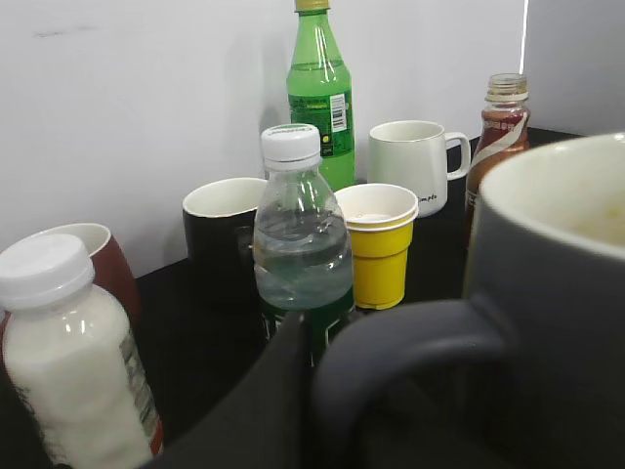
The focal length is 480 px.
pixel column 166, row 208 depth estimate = 46.1 cm.
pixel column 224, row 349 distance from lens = 34.9 cm.
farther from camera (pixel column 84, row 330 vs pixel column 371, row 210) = Pixel column 371, row 210.
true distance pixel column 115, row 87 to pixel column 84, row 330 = 25.1 cm.
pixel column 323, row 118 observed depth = 43.5 cm.
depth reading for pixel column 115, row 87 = 40.2 cm.
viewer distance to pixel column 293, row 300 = 26.7 cm.
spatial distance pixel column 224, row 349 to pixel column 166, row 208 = 17.0 cm.
